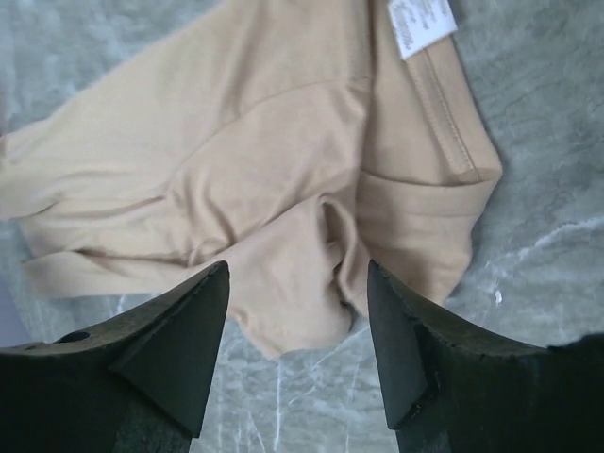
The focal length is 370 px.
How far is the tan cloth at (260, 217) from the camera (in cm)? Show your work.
Real size ≈ 27.4 cm
Edges: (185, 27), (312, 346)
Apparent size = sqrt((312 - 185)^2 + (346 - 27)^2) = 343 px
Depth = focal length * real size / apparent size = 370 * 27.4 / 343 = 29.6 cm
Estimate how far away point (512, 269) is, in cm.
21.1
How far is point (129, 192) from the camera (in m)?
0.387
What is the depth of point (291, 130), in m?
0.262
